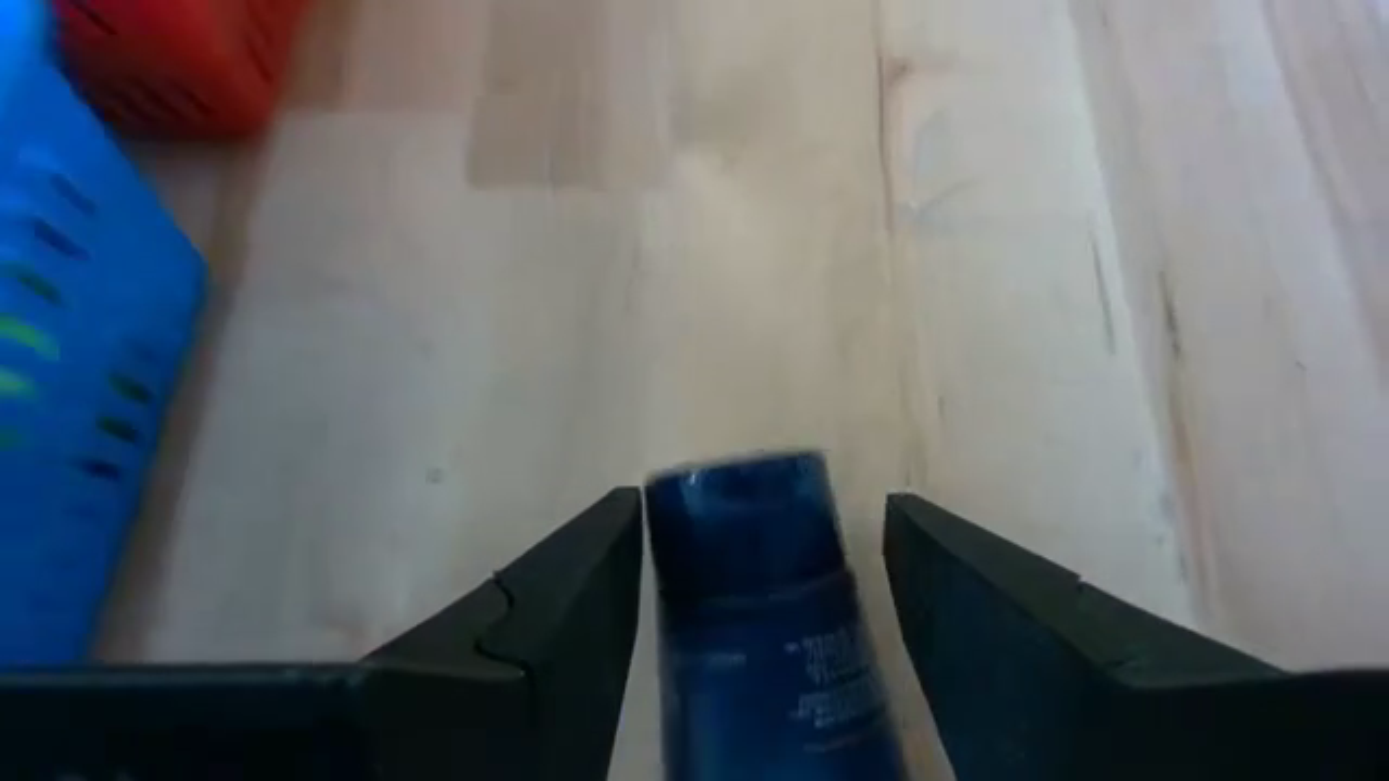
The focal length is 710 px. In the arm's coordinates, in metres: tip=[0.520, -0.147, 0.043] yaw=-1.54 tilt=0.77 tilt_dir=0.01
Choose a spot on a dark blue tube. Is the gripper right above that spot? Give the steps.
Dark blue tube: pixel (747, 597)
Spot straight below the gripper: (765, 519)
Gap right in the picture: about -0.004 m
Gap up in the picture: about -0.014 m
Picture right, in the arm's axes = (cos(yaw), sin(yaw)) = (cos(-1.54), sin(-1.54)) = (0.031, -1.000)
Picture up, in the arm's axes = (-sin(yaw), cos(yaw)) = (1.000, 0.031)
Move = gap right * picture right + gap up * picture up = -0.004 * (0.031, -1.000) + (-0.014) * (1.000, 0.031) = (-0.014, 0.004) m
Target = tip + move = (0.520, -0.147) + (-0.014, 0.004) = (0.506, -0.143) m
Length of the move = sqrt((-0.014)^2 + 0.004^2) = 0.015 m
Lined up (within 0.02 m)? 0.015 < 0.02, so yes
